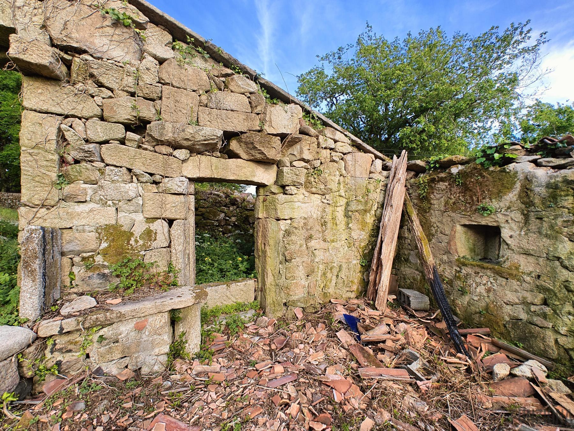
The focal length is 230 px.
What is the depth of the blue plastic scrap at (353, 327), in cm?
329.9
